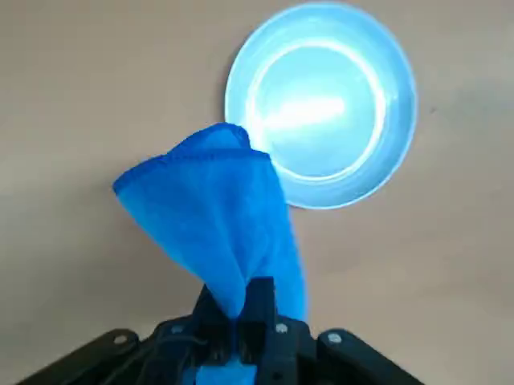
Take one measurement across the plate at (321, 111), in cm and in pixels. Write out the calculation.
Actual size ≈ 19.7 cm
Edges: (266, 21), (387, 181)
Apparent size = √((387 - 266)² + (181 - 21)²) = 201 px
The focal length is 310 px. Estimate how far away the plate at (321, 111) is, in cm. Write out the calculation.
Distance from the camera = focal length × actual size / apparent size = 310 × 19.7 / 201 = 30.4 cm
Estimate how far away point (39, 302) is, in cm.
30.2
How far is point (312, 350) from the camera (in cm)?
9.2
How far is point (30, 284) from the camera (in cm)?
29.8
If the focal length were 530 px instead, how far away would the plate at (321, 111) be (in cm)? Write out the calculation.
Distance from the camera = focal length × actual size / apparent size = 530 × 19.7 / 201 = 51.9 cm
